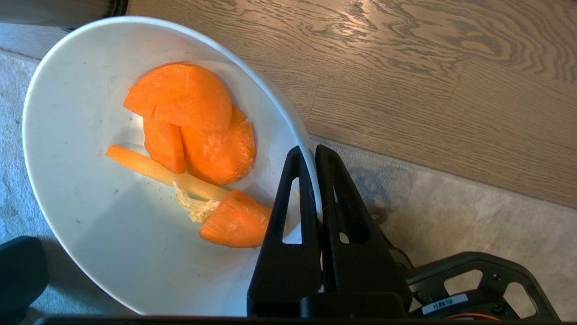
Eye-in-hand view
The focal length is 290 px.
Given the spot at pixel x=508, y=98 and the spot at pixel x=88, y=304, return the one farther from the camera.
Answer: The spot at pixel x=88, y=304
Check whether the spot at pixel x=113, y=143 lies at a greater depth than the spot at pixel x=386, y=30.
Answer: No
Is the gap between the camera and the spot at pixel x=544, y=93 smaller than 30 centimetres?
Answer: No
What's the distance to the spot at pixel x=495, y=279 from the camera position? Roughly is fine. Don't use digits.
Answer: Twenty-six centimetres
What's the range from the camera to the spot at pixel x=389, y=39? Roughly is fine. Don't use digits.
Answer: Sixty-six centimetres
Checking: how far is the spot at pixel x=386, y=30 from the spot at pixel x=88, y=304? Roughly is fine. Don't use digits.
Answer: One hundred thirty-three centimetres
